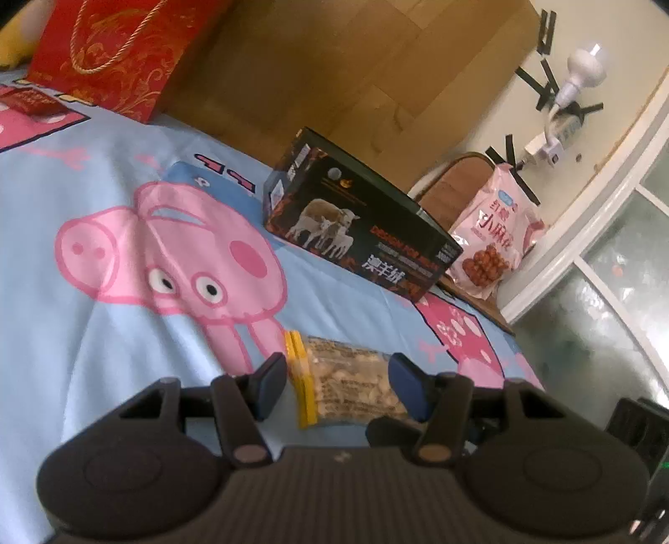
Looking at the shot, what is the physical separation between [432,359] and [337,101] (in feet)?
1.215

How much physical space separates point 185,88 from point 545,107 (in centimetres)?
64.0

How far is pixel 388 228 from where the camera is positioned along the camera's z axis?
285mm

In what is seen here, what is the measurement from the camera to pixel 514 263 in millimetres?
549

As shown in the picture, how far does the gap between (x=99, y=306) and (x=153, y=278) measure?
0.037 metres

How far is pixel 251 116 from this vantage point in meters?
0.385

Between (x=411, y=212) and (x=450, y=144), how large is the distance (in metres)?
0.278

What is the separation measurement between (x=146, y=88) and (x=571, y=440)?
0.411 m

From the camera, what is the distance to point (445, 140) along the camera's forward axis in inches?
18.00

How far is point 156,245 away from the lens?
161mm

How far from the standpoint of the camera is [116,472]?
4.4 cm

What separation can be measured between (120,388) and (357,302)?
0.204 meters

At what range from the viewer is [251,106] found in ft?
1.230

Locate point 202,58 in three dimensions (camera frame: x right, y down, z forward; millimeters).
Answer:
(-190, -310, 305)

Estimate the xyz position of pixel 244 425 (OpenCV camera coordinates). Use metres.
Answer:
(-0.024, 0.034, 0.069)

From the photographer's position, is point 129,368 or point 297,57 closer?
point 129,368

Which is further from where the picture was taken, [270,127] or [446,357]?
[270,127]

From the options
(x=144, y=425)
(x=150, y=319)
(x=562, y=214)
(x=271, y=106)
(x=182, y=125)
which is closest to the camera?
(x=144, y=425)

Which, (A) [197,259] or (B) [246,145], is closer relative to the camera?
(A) [197,259]

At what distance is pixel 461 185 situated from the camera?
52.2 centimetres

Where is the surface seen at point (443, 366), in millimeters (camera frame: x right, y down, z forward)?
(99, 77, 287)

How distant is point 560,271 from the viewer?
0.626 meters

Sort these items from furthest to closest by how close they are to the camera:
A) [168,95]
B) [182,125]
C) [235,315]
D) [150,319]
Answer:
[182,125], [168,95], [235,315], [150,319]
